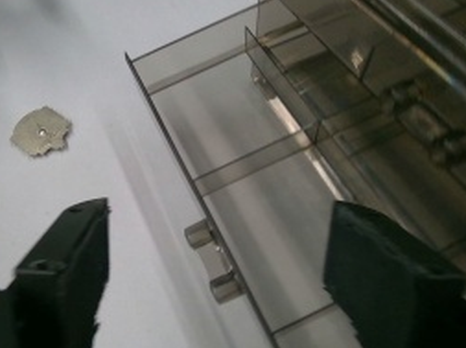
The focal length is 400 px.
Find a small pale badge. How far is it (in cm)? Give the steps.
Position in the image: (41, 129)
Opposite edges: (25, 151), (60, 116)
Size in pixels = sqrt((60 - 25)^2 + (151 - 116)^2) = 49 px
Real size ≈ 3.2 cm
Depth = focal length * real size / size in pixels = 400 * 3.2 / 49 = 26.1 cm
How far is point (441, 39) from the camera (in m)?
0.13
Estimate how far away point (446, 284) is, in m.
0.07
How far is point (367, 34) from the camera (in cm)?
15.4
